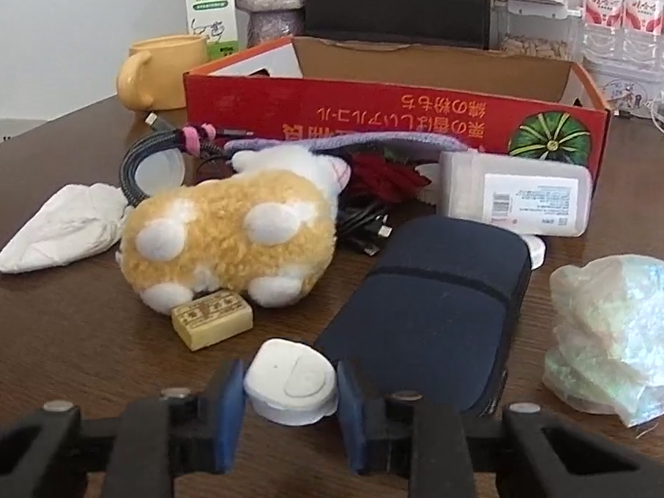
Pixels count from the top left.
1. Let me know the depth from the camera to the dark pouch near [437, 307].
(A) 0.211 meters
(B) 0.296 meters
(A) 0.211 meters
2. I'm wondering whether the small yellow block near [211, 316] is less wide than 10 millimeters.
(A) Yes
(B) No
(B) No
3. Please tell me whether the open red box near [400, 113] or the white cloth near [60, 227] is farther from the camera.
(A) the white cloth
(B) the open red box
(B) the open red box
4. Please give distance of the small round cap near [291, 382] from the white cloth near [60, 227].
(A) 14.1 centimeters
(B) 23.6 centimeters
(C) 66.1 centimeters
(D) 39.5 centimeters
(B) 23.6 centimeters
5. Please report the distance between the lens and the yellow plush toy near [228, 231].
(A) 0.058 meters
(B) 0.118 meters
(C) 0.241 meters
(C) 0.241 meters
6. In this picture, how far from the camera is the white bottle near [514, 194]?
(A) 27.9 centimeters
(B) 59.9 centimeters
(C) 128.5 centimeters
(A) 27.9 centimeters
